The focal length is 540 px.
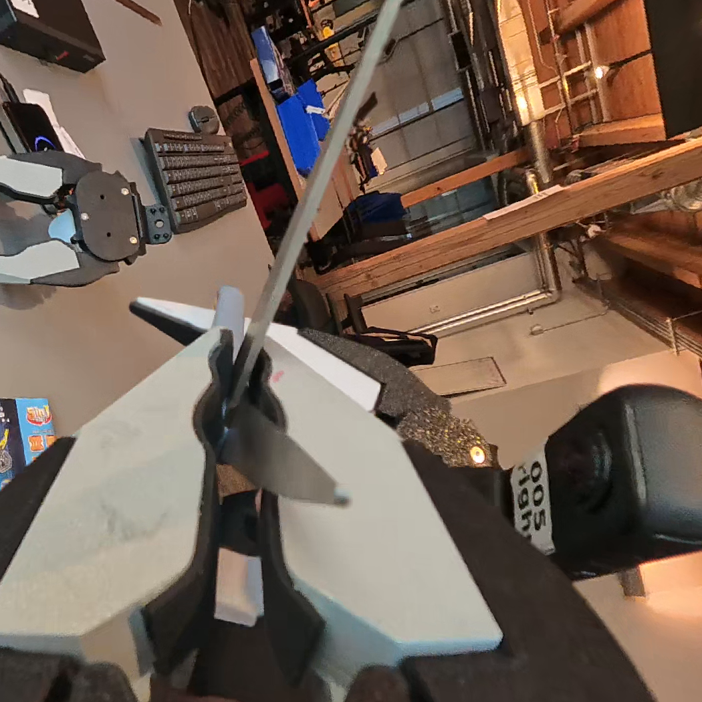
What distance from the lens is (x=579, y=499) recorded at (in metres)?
0.175

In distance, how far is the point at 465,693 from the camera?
60 mm

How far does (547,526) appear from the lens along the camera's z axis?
191mm

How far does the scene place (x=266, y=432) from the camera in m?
0.101

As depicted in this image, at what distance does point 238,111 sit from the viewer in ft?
11.934

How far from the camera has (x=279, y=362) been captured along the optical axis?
116mm

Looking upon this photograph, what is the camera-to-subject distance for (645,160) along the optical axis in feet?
11.094

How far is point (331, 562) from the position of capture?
7.2 cm

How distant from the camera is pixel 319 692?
9.45 inches
